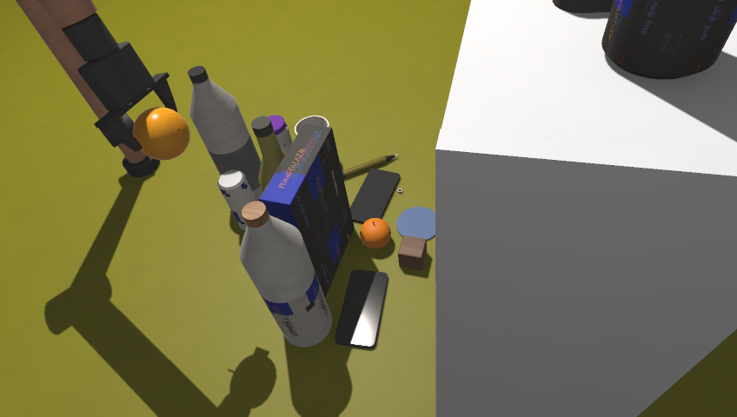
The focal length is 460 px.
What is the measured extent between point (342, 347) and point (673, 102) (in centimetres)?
62.5

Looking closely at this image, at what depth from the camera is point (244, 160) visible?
2.983 ft

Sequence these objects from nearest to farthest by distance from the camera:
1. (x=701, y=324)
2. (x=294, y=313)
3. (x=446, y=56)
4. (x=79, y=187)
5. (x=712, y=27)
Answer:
(x=712, y=27) → (x=701, y=324) → (x=294, y=313) → (x=79, y=187) → (x=446, y=56)

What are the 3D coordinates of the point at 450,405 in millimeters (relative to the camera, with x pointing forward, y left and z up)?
(586, -105, -252)

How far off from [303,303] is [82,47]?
1.382ft

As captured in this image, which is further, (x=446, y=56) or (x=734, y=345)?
(x=446, y=56)

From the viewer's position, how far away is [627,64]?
270 millimetres

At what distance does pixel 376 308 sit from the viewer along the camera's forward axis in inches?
31.35

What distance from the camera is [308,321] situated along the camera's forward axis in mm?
715

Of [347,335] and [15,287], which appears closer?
[347,335]

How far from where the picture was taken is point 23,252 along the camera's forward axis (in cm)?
98.6

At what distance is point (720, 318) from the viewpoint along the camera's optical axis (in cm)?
30.7

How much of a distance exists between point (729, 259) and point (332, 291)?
0.648 metres

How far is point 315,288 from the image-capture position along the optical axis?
0.692m

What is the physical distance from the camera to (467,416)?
60.5 cm

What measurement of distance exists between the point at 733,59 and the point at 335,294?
67.1 centimetres

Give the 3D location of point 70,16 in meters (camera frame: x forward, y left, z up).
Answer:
(0.472, 0.307, 0.197)
